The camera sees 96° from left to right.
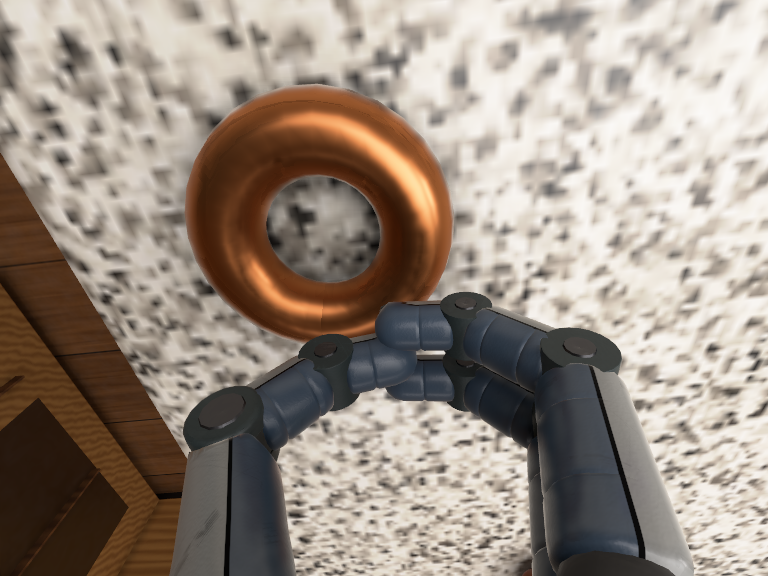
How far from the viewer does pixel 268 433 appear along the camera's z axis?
0.08 meters

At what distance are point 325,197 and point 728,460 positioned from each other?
25.8 cm

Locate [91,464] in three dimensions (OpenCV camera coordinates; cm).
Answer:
(-117.8, 71.1, 139.8)

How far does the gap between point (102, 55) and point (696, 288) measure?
0.22 meters

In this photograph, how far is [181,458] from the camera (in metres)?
1.68

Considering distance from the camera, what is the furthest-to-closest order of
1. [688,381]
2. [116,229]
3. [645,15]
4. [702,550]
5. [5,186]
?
[5,186]
[702,550]
[688,381]
[116,229]
[645,15]

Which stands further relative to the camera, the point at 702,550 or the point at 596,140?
the point at 702,550

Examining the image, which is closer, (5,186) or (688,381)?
(688,381)

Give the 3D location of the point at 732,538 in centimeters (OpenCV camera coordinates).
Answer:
(23.4, 16.8, 23.3)

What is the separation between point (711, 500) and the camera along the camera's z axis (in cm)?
21.1

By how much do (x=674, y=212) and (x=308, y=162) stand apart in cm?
12.9

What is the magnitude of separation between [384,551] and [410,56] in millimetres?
285

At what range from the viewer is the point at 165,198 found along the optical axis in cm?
12.1

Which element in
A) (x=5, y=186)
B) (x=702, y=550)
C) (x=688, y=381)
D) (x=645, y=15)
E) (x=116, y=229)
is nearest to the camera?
(x=645, y=15)

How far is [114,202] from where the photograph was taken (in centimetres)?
12.2

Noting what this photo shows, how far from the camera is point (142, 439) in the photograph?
1.62m

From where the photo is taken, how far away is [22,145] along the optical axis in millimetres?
114

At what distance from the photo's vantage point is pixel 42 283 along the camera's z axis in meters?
1.22

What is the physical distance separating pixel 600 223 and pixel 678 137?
0.03 metres

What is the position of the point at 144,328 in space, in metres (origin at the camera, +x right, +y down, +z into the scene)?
(-0.102, 0.017, 0.148)

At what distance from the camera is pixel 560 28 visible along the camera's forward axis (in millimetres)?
99

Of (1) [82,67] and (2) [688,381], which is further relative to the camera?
(2) [688,381]
